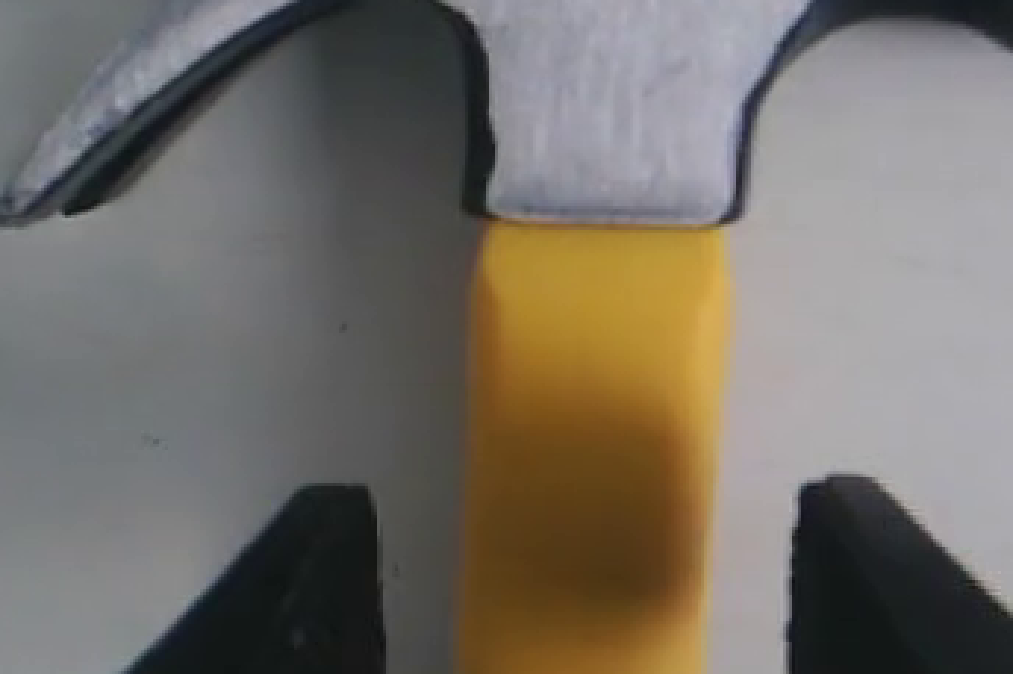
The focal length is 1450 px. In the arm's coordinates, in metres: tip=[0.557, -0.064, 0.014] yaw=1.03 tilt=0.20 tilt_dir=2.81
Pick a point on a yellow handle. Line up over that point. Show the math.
Yellow handle: at (593, 537)
Spot straight below the gripper: (592, 565)
Gap right in the picture ≈ 0.000 m
Gap up in the picture ≈ 0.002 m
Picture right, in the arm's axes = (cos(yaw), sin(yaw)) = (cos(1.03), sin(1.03)) = (0.515, 0.857)
Picture up, in the arm's axes = (-sin(yaw), cos(yaw)) = (-0.857, 0.515)
Move = gap right * picture right + gap up * picture up = 0.000 * (0.515, 0.857) + 0.002 * (-0.857, 0.515) = (-0.002, 0.001) m
Goal = tip + move = (0.557, -0.064) + (-0.002, 0.001) = (0.555, -0.063) m
Length of the move = sqrt((-0.002)^2 + 0.001^2) = 0.002 m
Lined up already (within 0.02 m)? 0.002 < 0.02, so yes
